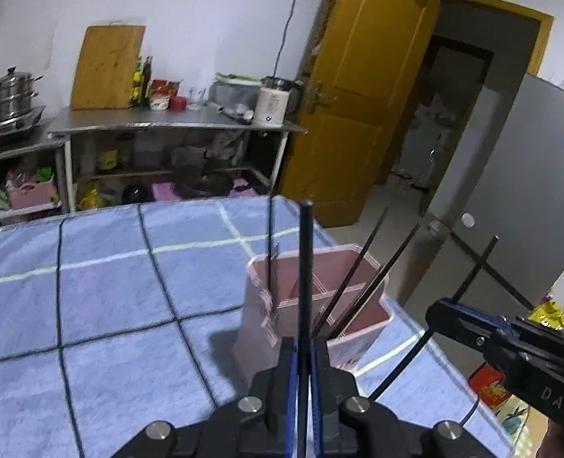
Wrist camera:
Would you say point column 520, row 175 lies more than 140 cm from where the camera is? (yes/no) No.
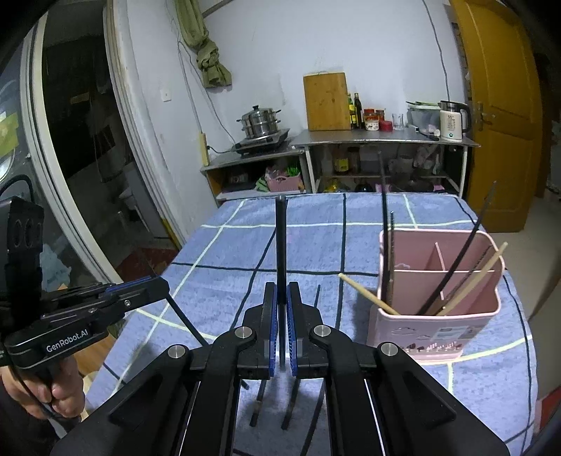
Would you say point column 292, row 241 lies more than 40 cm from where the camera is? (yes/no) Yes.
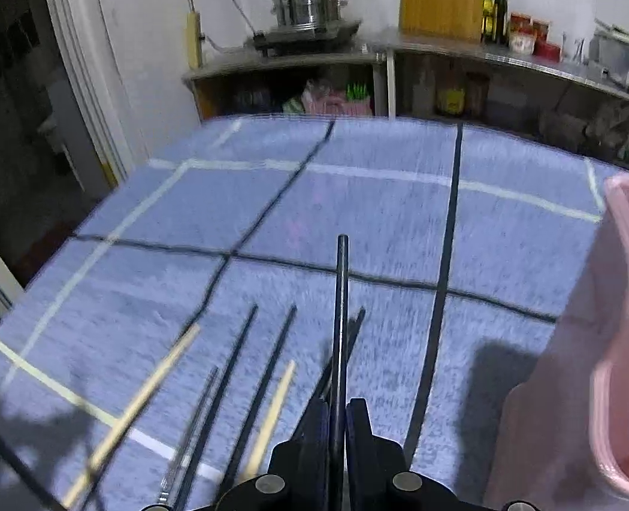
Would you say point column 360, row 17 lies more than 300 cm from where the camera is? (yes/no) No.
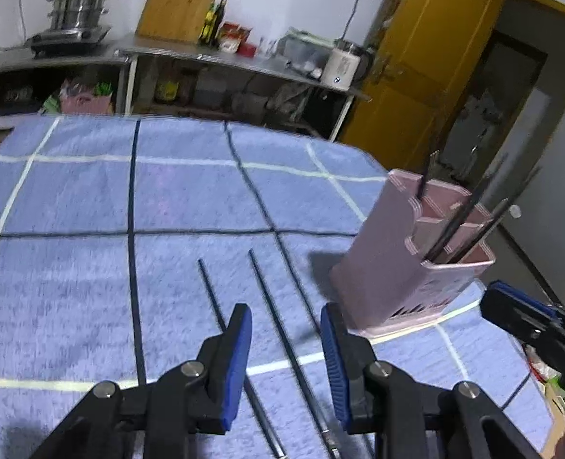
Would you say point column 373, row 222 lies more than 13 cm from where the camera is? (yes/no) Yes.
